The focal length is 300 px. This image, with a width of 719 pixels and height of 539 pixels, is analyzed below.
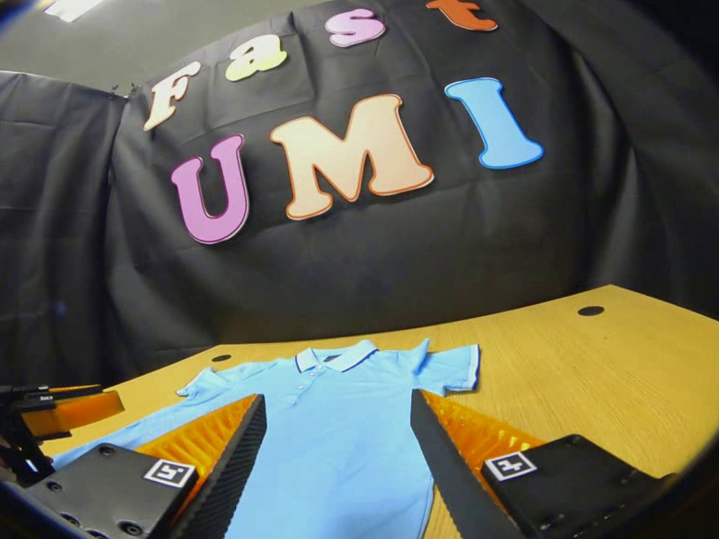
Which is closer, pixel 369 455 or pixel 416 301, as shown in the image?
pixel 369 455

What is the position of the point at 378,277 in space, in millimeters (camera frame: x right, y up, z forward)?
(43, -21, 671)

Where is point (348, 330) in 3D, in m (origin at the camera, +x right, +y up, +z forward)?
(-0.024, -0.169, 0.708)

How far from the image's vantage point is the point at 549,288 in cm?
58.1

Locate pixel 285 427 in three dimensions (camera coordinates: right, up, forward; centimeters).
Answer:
(-8.7, -22.1, 30.6)

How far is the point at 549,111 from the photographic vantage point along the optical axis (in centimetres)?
52.4

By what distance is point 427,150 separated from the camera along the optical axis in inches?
24.27

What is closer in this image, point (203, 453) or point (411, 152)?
point (203, 453)

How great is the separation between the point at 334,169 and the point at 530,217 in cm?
47.6

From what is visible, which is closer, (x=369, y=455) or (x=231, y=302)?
(x=369, y=455)

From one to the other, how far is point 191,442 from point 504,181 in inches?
27.63

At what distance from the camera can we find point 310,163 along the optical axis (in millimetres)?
678

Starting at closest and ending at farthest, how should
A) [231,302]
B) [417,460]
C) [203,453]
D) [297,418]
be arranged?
1. [203,453]
2. [417,460]
3. [297,418]
4. [231,302]

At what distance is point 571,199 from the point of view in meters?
0.539

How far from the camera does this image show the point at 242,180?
71.0cm

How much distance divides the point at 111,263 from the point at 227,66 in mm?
925

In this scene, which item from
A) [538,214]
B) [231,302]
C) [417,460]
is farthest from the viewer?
[231,302]

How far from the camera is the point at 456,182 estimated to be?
60.7 centimetres

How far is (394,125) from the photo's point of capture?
2.058 feet

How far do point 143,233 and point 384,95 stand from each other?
2.895 feet

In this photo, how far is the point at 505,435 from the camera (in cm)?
9.0

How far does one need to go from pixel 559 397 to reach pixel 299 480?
28.5cm

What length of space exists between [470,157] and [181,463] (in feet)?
2.348
